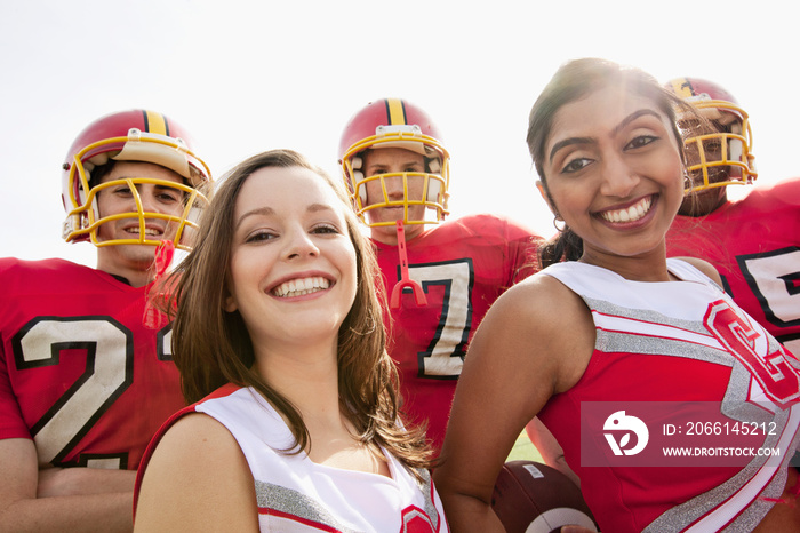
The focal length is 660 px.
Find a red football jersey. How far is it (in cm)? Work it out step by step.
Pixel: (450, 307)
Endpoints: (407, 414), (485, 215)
Apparent size = sqrt((485 - 407)**2 + (414 - 215)**2) = 214 px
Physical size ~ 41.1 cm
Depth = focal length * physical size / apparent size = 660 * 41.1 / 214 = 126.8 cm
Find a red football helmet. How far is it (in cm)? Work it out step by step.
Pixel: (130, 148)
Endpoints: (62, 197), (193, 153)
Apparent size = sqrt((193 - 62)**2 + (197 - 153)**2) = 138 px
Physical size ~ 24.8 cm
Depth = focal length * physical size / apparent size = 660 * 24.8 / 138 = 118.6 cm
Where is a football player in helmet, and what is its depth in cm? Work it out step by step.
Pixel: (425, 249)
Endpoints: (391, 98), (439, 445)
Apparent size = sqrt((439 - 391)**2 + (445 - 98)**2) = 350 px
Physical size ~ 69.9 cm
Depth = focal length * physical size / apparent size = 660 * 69.9 / 350 = 131.8 cm
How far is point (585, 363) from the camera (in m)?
0.727
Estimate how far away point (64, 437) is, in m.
0.957
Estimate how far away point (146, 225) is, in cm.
113.4
